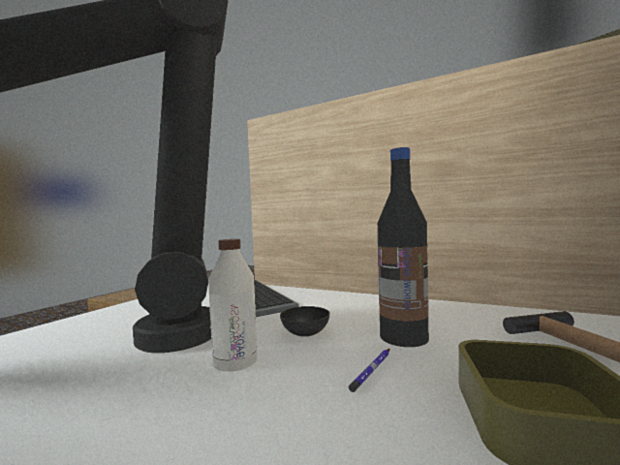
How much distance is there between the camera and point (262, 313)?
61.9 cm

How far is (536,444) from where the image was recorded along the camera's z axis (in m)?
0.227

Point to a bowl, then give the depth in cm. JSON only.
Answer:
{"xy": [304, 316], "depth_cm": 55.9}

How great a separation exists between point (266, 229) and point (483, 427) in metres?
1.018

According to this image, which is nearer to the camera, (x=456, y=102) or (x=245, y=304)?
(x=245, y=304)

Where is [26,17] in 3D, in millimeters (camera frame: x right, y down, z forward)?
(-389, -295, 414)

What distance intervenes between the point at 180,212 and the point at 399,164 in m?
0.354

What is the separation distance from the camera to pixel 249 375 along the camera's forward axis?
0.387 m

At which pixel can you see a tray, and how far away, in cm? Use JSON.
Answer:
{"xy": [544, 390], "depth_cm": 32.6}

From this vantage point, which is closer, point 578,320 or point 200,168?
point 200,168

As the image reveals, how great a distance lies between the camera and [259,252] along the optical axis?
1232 mm

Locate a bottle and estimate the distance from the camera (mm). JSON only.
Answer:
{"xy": [232, 310], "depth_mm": 395}

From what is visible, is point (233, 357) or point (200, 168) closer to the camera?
point (233, 357)

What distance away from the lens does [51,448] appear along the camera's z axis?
27.3 cm

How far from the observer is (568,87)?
753 mm

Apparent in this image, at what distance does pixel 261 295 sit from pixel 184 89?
1.490 ft

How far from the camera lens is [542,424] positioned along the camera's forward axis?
226 mm

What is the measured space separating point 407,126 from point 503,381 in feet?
2.548

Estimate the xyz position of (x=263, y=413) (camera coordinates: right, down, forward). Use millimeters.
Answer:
(-49, 187, 311)

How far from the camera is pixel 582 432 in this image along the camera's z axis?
0.219 metres
